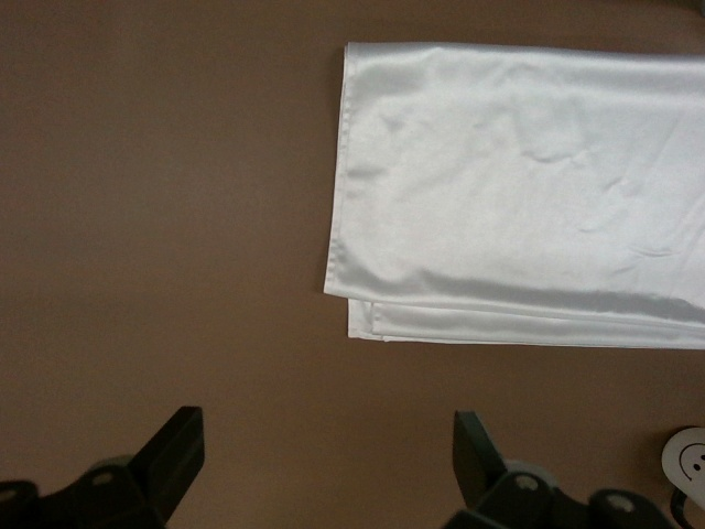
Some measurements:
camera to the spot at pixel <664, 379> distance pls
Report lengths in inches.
21.7

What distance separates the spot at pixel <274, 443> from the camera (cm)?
56.5

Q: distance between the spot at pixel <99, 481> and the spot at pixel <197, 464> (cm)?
4.6

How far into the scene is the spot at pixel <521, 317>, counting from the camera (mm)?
537

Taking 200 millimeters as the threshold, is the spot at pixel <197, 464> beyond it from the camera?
no

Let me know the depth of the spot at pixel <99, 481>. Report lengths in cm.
10.2

